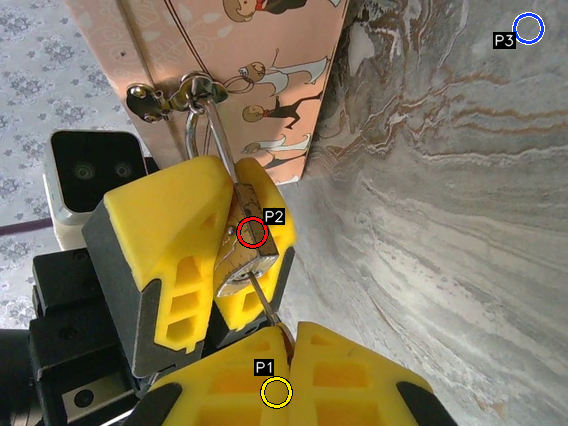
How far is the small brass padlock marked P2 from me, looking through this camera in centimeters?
9 centimetres.
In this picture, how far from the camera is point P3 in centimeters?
7 centimetres.
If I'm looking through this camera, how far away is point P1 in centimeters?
6 centimetres.
